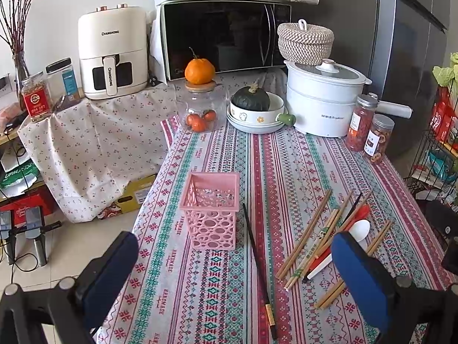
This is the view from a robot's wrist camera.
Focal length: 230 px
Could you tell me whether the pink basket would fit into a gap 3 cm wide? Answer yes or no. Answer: no
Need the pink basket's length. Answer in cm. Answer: 11.7
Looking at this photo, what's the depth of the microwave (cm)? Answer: 62.9
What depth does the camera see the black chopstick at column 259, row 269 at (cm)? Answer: 31.1
